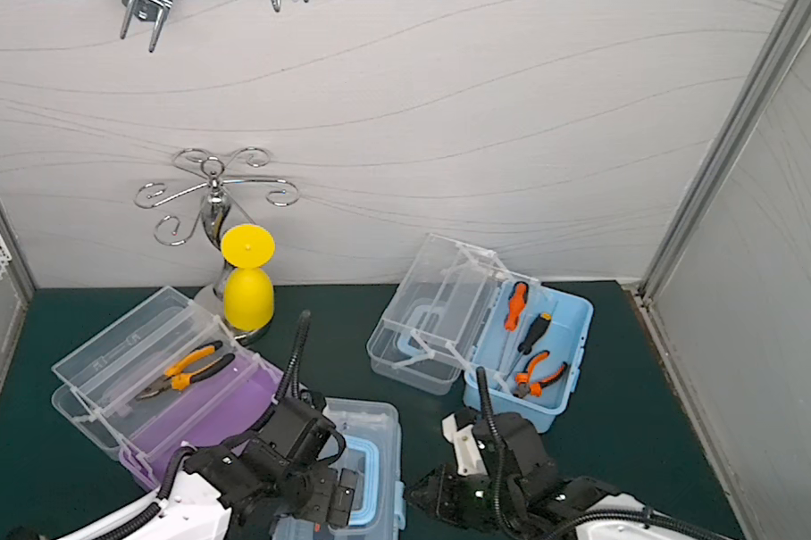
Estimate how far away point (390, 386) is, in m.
1.093
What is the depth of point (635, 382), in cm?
110.9
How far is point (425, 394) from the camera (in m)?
1.090
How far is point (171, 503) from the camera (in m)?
0.546
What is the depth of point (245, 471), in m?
0.608
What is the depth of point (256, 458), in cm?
65.2
